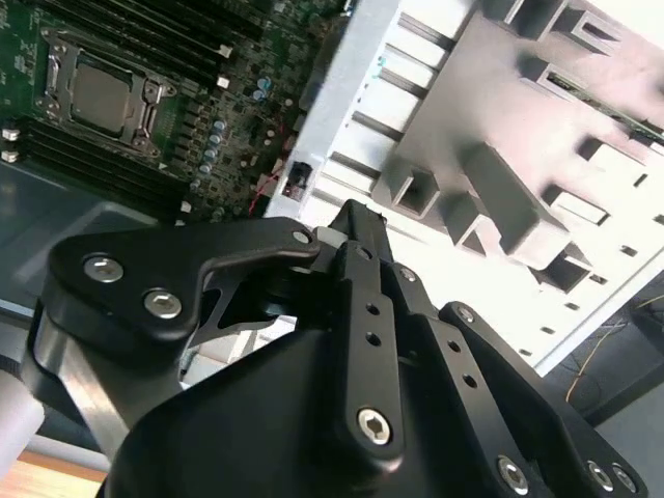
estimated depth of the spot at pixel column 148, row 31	29.8 cm
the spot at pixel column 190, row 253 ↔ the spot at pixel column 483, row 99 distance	30.7 cm
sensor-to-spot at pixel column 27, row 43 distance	30.7 cm
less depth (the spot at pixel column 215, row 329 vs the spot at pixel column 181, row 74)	the spot at pixel column 215, row 329
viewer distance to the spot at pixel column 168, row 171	35.8 cm
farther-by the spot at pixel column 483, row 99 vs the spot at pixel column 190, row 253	23.8 cm
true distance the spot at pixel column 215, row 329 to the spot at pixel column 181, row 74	27.4 cm
